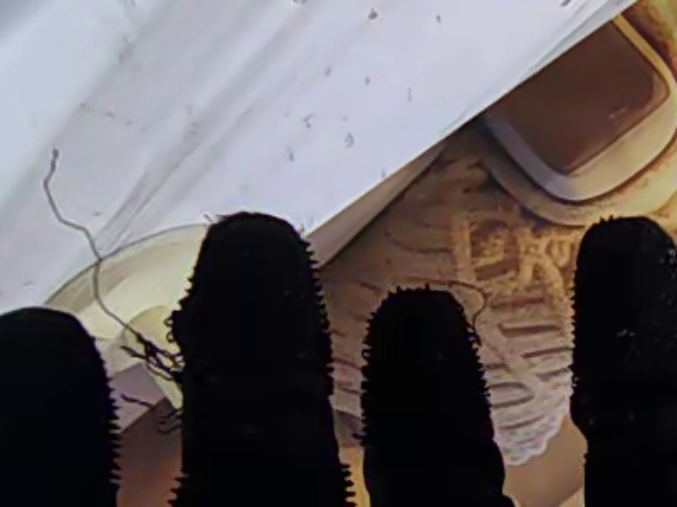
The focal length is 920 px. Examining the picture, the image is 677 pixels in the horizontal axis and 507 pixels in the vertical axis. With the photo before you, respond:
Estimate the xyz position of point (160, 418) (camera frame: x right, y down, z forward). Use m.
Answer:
(-0.103, 0.100, 0.564)

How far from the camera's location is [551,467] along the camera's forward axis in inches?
19.19

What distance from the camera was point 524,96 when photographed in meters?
0.537

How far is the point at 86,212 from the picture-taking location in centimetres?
30.5

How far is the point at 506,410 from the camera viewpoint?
50.0cm

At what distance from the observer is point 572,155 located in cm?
52.3

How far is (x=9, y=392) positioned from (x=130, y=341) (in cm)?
27.6

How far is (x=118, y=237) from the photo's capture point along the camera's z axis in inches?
13.21

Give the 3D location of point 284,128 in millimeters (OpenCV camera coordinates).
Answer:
(-17, -44, 341)

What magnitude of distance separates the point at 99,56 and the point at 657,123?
0.364m

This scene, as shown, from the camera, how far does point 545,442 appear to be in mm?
491

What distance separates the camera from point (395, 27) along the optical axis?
32.8 cm

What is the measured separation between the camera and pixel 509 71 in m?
0.433

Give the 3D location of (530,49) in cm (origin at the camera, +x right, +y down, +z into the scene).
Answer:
(9.1, -9.5, 42.8)
